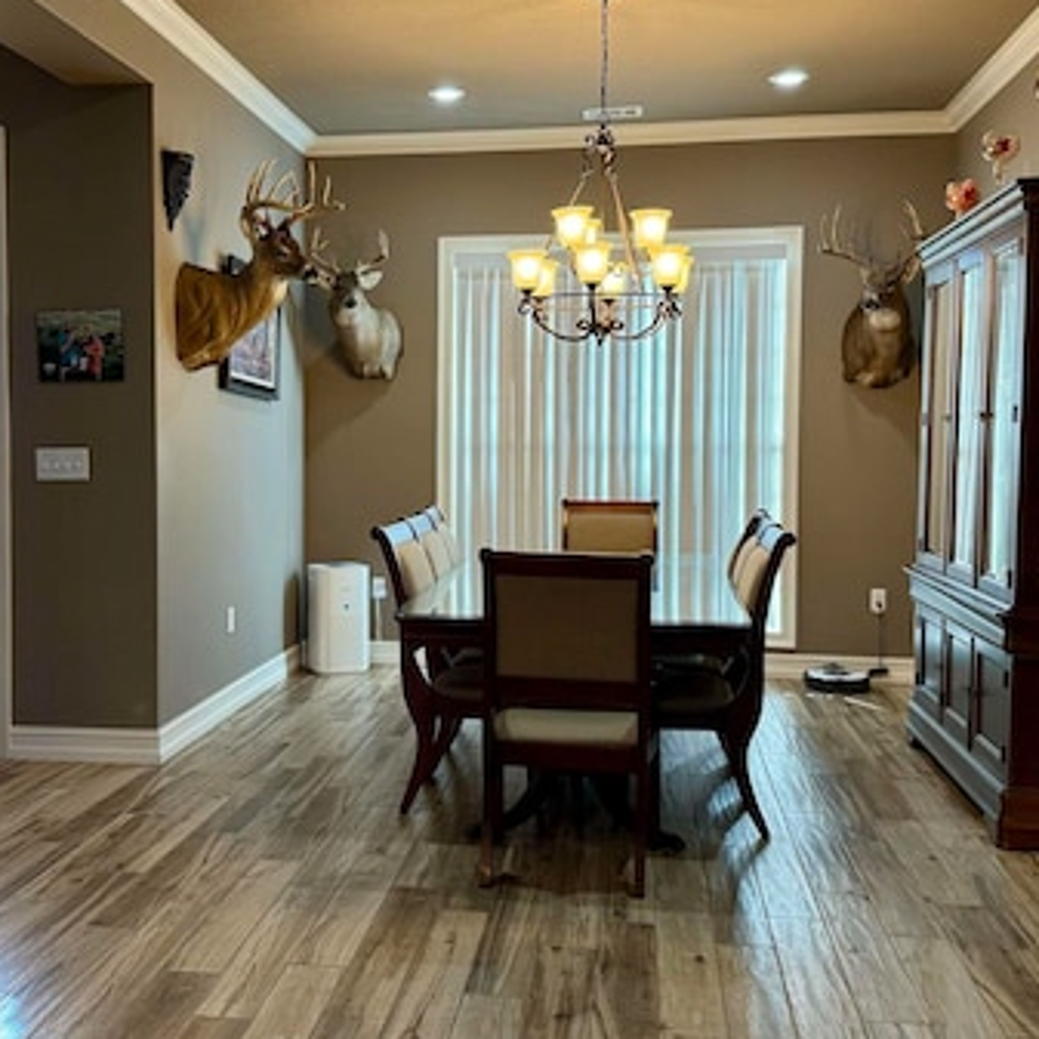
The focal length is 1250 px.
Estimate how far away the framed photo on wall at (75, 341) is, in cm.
484.8
